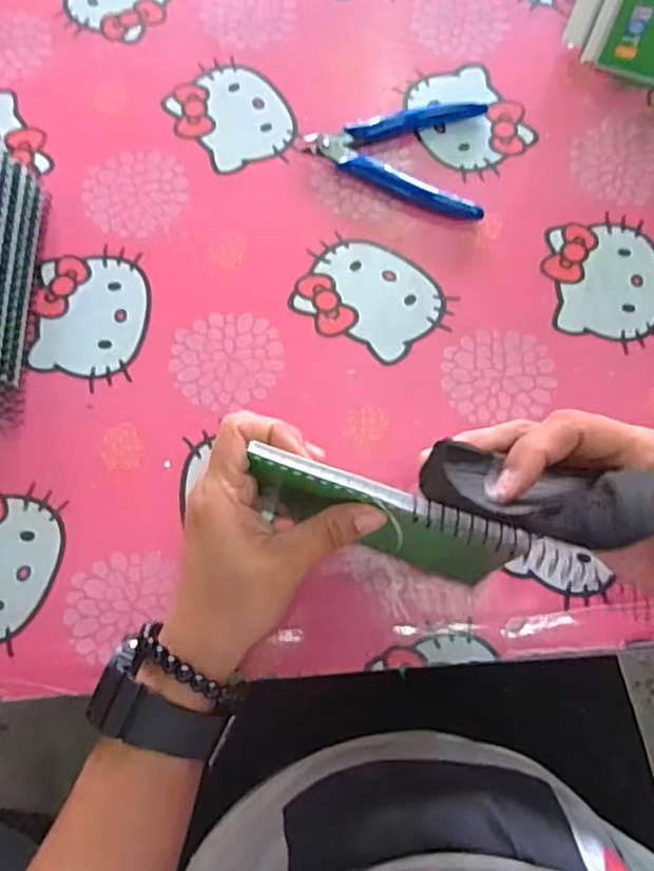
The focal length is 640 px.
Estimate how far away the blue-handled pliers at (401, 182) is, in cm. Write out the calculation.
Edge pixels: (300, 140), (483, 215)
Physical size across the view ≈ 12.8 cm
Apparent size = √((483 − 300)² + (215 − 140)²) = 198 px
Distance = focal length × physical size ÷ apparent size = 640 × 12.8 ÷ 198 = 41.4 cm
